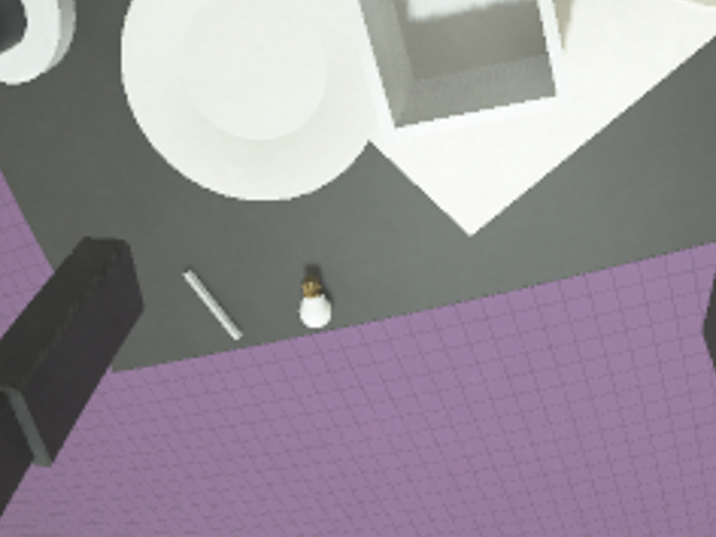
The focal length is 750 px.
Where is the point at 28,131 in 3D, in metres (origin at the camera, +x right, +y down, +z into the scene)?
(-0.238, -0.091, 0.495)

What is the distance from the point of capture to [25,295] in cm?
155.5

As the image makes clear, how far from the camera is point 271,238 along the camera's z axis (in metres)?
0.500

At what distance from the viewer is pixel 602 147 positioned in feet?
1.387

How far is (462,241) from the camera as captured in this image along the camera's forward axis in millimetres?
474

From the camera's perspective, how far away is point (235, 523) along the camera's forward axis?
182.4 cm

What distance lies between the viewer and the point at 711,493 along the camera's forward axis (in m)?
1.503

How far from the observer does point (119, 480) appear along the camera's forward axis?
182.9 cm

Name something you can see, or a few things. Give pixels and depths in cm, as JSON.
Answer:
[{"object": "bulb", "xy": [314, 304], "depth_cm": 50.0}, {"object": "plate", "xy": [247, 65], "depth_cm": 43.3}]

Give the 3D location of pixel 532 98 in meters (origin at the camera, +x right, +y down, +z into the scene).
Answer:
(0.081, -0.080, 0.337)

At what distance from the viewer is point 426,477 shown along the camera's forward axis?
1606mm
